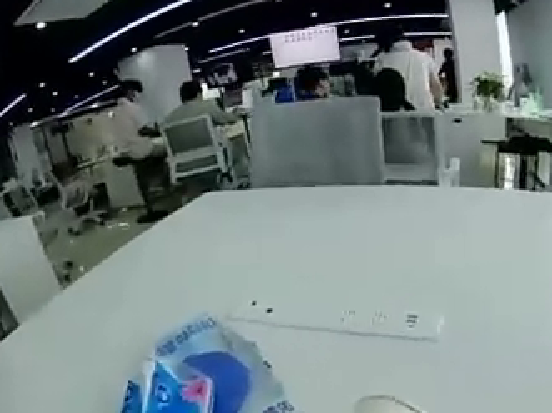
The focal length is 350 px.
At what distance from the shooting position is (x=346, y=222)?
0.756 m

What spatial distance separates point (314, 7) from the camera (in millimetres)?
5237

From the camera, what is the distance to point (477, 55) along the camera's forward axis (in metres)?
4.137

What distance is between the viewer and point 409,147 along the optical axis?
5.548 ft

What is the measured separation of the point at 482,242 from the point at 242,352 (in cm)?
47.9

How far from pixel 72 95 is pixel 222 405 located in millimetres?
6437

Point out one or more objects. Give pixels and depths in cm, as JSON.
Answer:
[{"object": "white power strip", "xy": [336, 318], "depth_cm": 45.0}]

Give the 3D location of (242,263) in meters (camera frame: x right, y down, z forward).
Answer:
(-0.062, 0.107, 0.653)

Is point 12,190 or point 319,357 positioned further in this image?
point 12,190

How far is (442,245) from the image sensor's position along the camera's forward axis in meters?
0.588

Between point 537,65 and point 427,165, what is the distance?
10.937 feet

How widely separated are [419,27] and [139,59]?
453.0 centimetres

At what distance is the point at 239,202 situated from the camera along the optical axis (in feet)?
3.367

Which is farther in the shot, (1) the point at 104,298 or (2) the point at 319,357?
(1) the point at 104,298

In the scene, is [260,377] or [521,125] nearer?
[260,377]

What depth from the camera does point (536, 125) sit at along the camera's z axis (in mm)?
2335

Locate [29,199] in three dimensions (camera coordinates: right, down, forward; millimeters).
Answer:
(-3653, -276, 4349)

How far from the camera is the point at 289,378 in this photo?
362 millimetres
